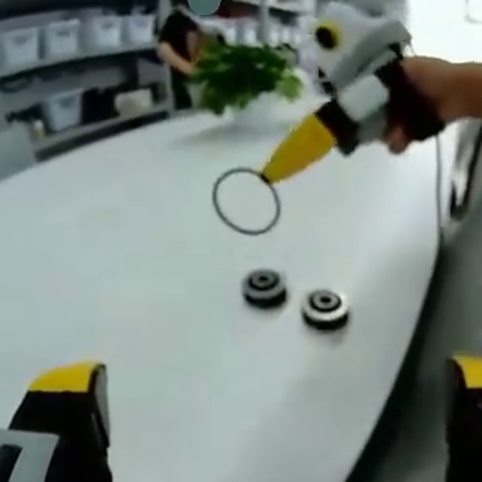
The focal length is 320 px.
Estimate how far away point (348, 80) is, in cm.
25.1
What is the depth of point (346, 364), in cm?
23.0
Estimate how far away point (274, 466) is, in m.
0.158
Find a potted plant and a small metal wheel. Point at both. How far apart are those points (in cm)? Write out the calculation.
Potted plant: pixel (234, 75), depth ≈ 83.8 cm
Small metal wheel: pixel (264, 285), depth ≈ 29.3 cm
Gap in the image plane ≈ 47.7 cm
Depth gap = 83.8 − 29.3 = 54.5 cm
Distance = √(gap in the image plane² + depth gap²) = √(47.7² + 54.5²) = 72.4 cm
